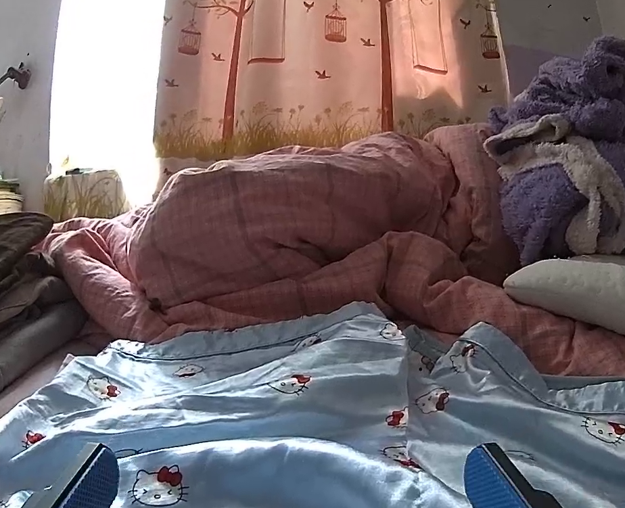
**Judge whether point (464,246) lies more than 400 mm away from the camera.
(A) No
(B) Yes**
(B)

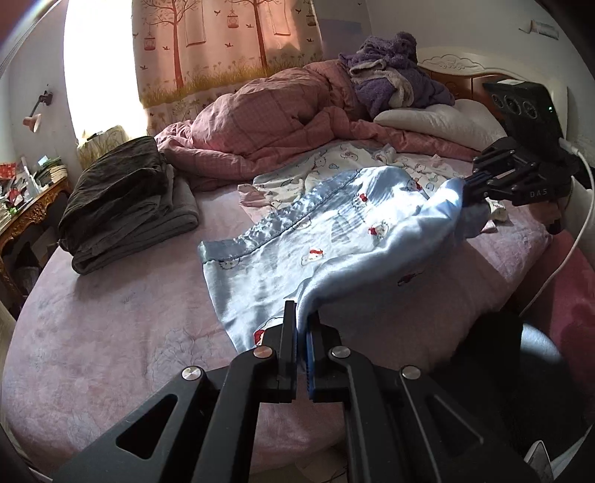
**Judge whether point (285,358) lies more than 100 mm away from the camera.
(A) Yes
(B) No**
(B)

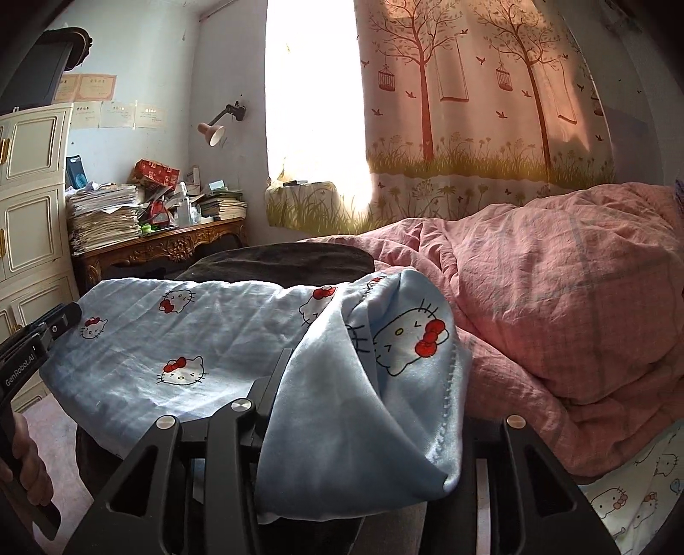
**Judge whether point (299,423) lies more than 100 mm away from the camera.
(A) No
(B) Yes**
(A)

